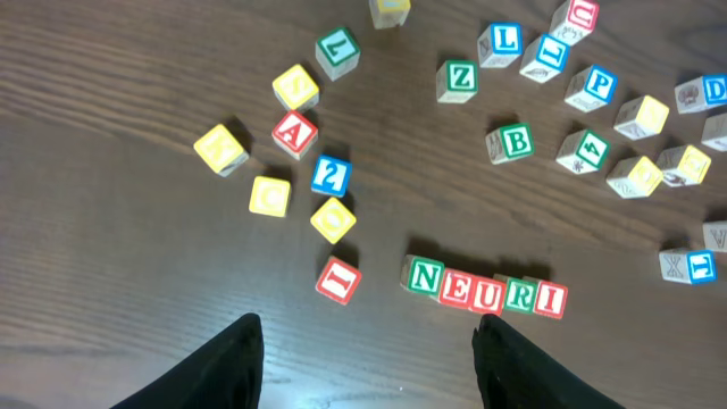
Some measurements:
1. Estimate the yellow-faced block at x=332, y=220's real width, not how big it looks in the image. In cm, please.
About 2.9 cm
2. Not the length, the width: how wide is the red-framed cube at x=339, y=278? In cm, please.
About 3.1 cm
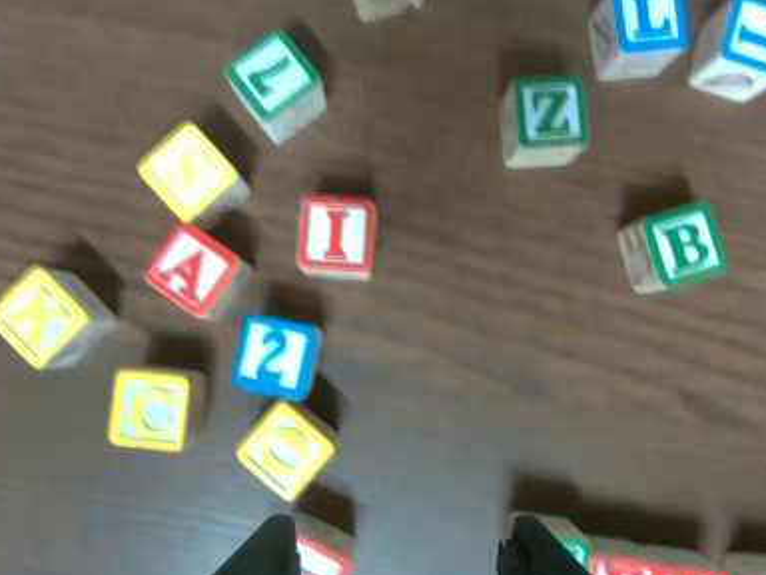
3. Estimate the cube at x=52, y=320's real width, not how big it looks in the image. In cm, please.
About 4.0 cm
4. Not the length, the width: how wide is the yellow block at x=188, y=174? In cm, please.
About 3.0 cm
